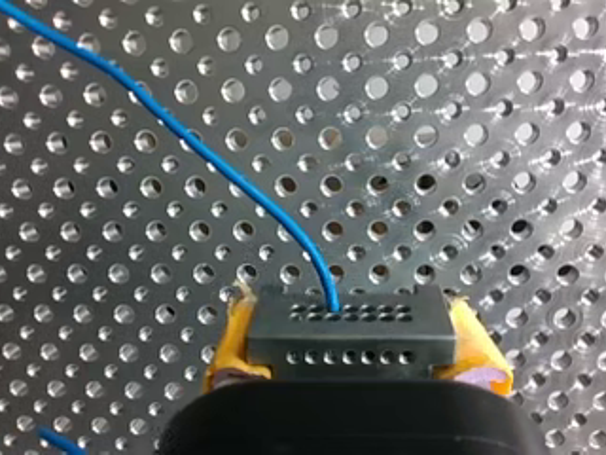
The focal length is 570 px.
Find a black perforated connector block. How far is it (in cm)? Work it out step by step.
Position in the image: (387, 338)
Endpoints: (249, 332), (453, 332)
Size in the image = 453 - 249 = 204 px
Actual size ~ 4.0 cm
Distance from the camera = focal length * actual size / size in the image = 570 * 4.0 / 204 = 11.2 cm
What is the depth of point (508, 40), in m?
0.224
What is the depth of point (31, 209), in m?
0.260
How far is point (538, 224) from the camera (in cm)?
24.1
